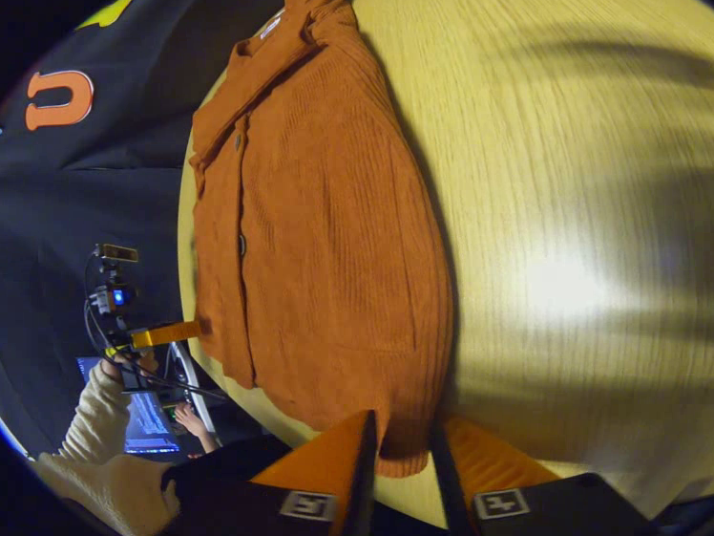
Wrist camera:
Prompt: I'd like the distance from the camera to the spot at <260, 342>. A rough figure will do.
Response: 0.26 m.

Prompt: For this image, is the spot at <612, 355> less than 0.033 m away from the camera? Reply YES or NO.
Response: NO.

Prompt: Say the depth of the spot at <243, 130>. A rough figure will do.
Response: 0.29 m.

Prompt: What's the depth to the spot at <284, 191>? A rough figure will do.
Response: 0.22 m.

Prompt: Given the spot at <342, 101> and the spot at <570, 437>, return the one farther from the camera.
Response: The spot at <342, 101>.

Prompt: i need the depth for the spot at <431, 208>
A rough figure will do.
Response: 0.13 m.

